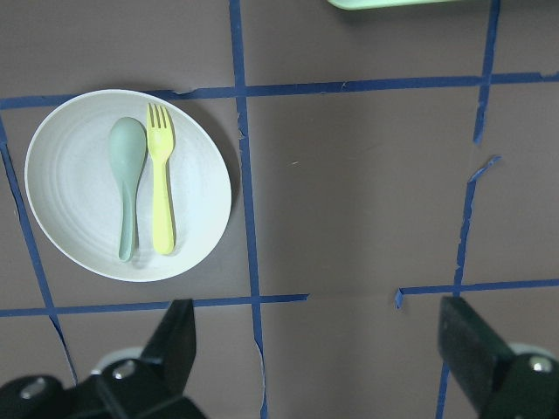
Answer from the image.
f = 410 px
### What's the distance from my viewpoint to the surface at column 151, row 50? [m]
0.377 metres, roughly.

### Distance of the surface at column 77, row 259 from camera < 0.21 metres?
Nope.

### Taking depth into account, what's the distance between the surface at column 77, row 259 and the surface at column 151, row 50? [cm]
It comes to 22.4 centimetres.

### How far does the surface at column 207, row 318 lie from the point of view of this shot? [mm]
Somewhere near 485 millimetres.

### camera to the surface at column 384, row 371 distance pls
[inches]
Roughly 20.5 inches from the viewpoint.

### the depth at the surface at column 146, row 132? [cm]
I'd estimate 40.8 centimetres.

